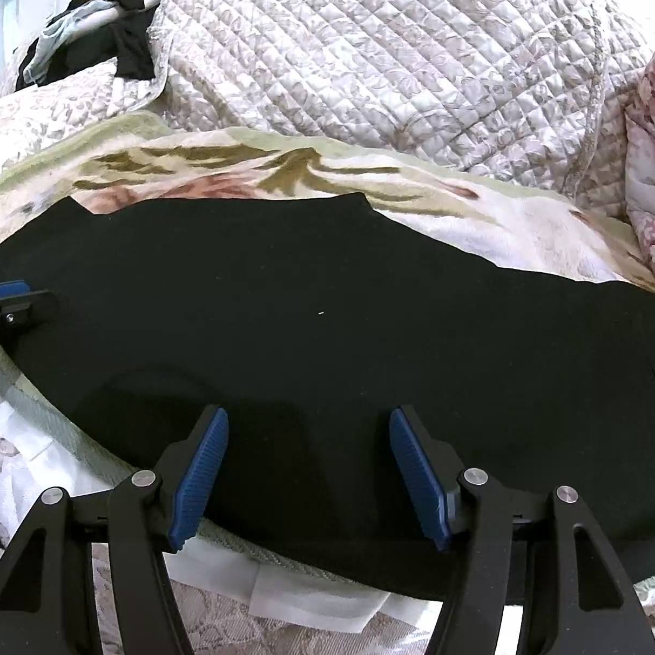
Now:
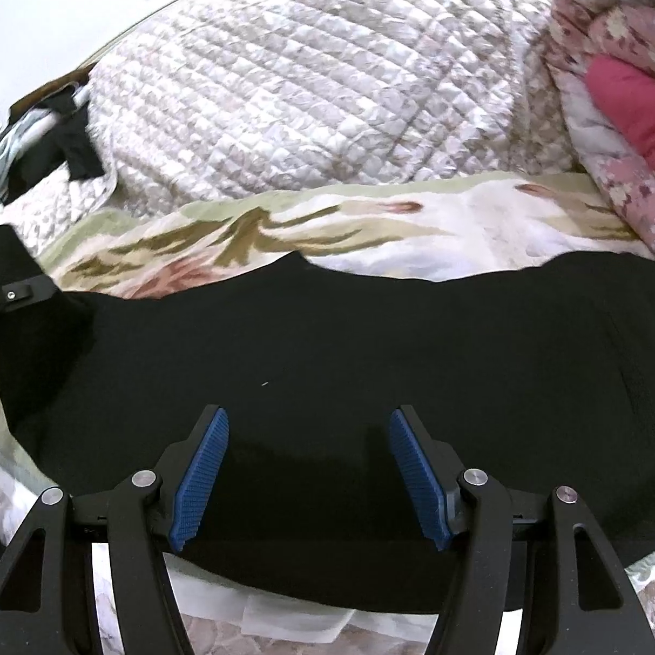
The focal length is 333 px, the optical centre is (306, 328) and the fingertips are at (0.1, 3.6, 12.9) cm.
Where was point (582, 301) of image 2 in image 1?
[629, 327]
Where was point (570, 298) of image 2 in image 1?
[619, 322]
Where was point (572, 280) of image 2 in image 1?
[620, 306]
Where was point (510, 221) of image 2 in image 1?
[563, 238]
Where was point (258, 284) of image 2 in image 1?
[314, 214]
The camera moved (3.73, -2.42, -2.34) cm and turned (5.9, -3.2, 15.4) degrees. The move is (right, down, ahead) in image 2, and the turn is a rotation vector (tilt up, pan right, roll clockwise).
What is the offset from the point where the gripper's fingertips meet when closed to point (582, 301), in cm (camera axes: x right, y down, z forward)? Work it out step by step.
Same point in image 1: (629, 327)
Lens distortion: too large to triangulate
Depth ≈ 14.0 cm
Right of the camera ≈ 15.6 cm
Down from the camera ≈ -1.5 cm
Offset = (right, down, depth) − fingertips = (15.6, -1.5, 14.0) − (0.1, 3.6, 12.9) = (15.5, -5.1, 1.1) cm
Between the fingers? no
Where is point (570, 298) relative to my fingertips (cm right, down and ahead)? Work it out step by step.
Same point in image 1: (619, 322)
Lens distortion: too large to triangulate
Depth ≈ 14.6 cm
Right of the camera ≈ 15.1 cm
Down from the camera ≈ -1.7 cm
Offset = (right, down, depth) − fingertips = (15.1, -1.7, 14.6) − (0.1, 3.6, 12.9) = (15.0, -5.3, 1.7) cm
Between the fingers? no
